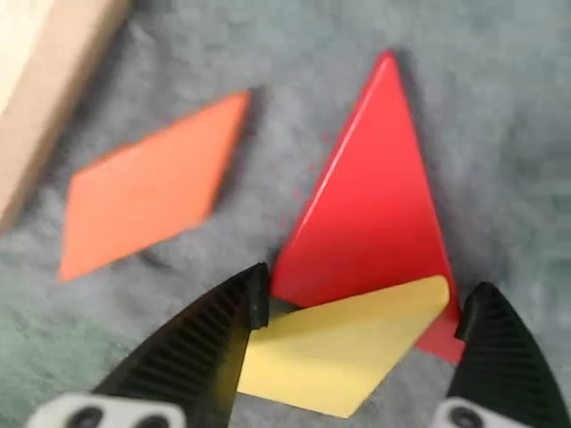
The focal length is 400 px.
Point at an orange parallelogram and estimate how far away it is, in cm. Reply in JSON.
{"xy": [147, 197], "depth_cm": 10.8}
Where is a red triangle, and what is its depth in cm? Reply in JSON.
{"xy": [375, 205], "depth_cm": 11.0}
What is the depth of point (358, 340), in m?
0.114
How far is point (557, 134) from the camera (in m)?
0.103
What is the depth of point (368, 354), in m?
0.117
